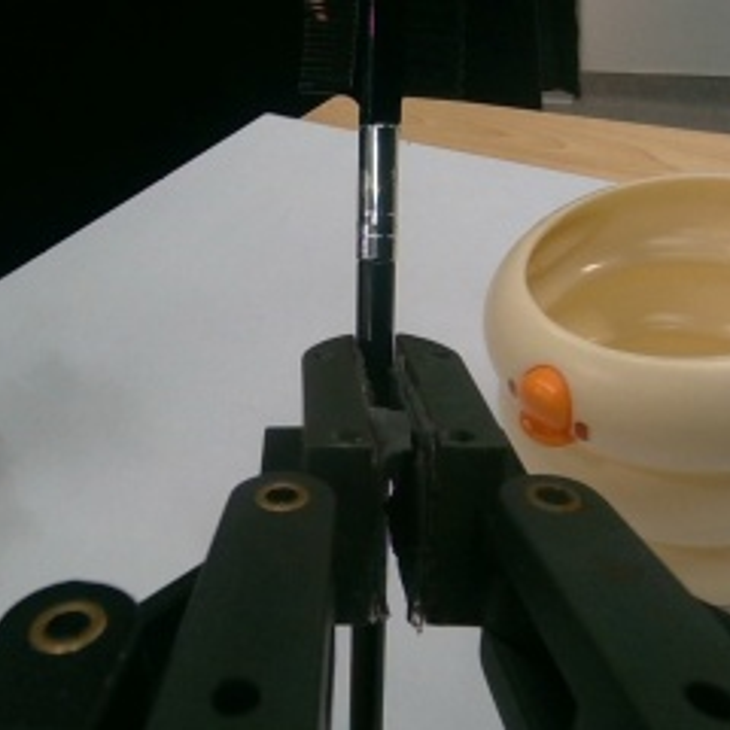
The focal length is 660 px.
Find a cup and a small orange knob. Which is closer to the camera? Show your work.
Cup: pixel (707, 302), depth ≈ 20.9 cm
Small orange knob: pixel (542, 387), depth ≈ 16.3 cm
Compare the depths: 16.3 < 20.9
Closer: small orange knob
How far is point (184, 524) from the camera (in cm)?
29.1
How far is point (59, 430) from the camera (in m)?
0.37
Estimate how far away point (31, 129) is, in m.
1.04
